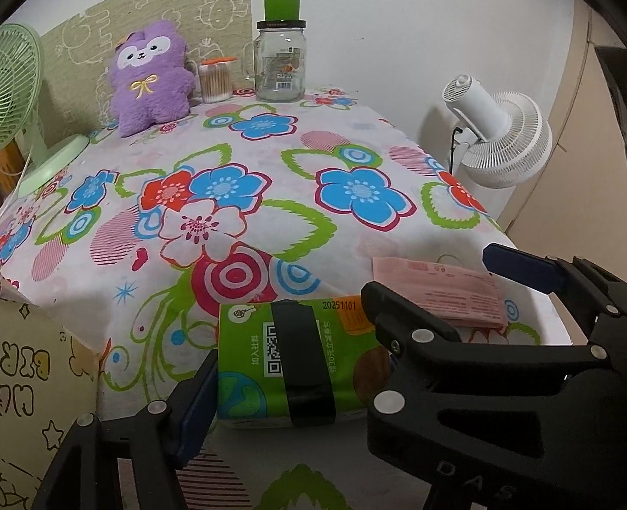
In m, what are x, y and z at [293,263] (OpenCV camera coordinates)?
(-0.012, 0.005, 0.158)

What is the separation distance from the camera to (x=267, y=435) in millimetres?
95

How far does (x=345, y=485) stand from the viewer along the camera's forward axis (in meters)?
0.082

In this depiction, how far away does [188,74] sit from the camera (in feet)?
1.036

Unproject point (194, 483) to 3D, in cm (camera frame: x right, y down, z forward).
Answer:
(-5.2, 9.7, 7.5)

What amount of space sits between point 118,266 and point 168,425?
5.43 inches

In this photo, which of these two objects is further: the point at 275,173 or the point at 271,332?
the point at 275,173

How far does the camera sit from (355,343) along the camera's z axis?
0.341 feet

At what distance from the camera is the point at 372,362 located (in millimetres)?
99

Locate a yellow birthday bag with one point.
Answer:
(1, 373)

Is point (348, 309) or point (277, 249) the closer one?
point (348, 309)

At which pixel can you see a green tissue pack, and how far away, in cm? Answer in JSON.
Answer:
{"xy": [297, 364], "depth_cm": 9.6}

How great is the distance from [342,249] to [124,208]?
0.625 feet

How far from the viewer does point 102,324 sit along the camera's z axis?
0.121 m

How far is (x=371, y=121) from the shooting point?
0.334 meters

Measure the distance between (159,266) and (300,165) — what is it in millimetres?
148

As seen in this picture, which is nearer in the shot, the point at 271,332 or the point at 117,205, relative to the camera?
the point at 271,332

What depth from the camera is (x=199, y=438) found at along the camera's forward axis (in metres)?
0.064

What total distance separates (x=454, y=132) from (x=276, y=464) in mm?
650
